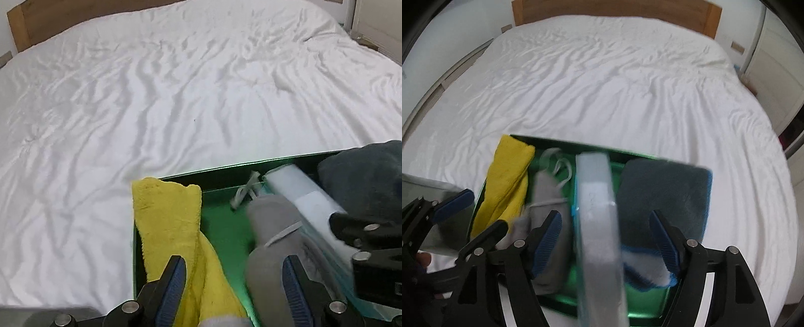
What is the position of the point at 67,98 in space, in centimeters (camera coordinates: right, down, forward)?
(-32.4, -16.5, 48.9)

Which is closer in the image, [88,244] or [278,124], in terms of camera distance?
[88,244]

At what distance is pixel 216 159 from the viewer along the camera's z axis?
0.944 feet

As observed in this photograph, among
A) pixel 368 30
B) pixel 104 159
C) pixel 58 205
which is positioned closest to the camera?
pixel 58 205

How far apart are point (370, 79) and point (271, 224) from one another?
1.612 ft

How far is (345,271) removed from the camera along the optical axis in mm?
139

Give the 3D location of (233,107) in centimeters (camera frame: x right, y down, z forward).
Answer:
(4.9, -8.8, 36.3)

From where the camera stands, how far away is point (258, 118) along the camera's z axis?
340mm

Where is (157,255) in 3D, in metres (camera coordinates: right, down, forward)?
(-0.036, 0.072, 0.176)

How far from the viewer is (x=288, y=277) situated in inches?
3.71

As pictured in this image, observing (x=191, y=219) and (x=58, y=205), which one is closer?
(x=191, y=219)

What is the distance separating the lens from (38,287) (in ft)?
0.631

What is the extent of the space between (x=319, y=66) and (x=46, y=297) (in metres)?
0.651

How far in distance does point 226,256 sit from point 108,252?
0.394ft

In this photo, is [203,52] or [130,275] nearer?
[130,275]

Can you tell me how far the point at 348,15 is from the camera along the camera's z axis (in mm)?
1170

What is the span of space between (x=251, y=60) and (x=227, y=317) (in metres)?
0.512

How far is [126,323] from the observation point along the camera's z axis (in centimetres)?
6.3

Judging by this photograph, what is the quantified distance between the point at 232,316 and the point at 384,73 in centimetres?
66.0

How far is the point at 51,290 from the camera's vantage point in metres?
0.191

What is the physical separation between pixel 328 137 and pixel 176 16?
80.6 cm

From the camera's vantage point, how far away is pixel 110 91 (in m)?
0.466

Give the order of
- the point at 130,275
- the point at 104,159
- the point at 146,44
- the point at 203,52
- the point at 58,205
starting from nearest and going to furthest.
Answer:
1. the point at 130,275
2. the point at 58,205
3. the point at 104,159
4. the point at 203,52
5. the point at 146,44
